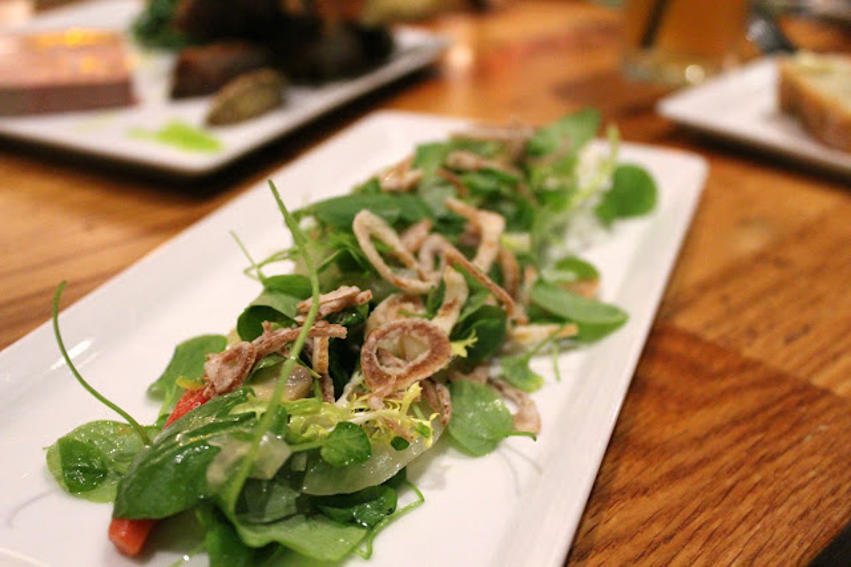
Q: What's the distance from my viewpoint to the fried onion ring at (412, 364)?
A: 30.4 centimetres.
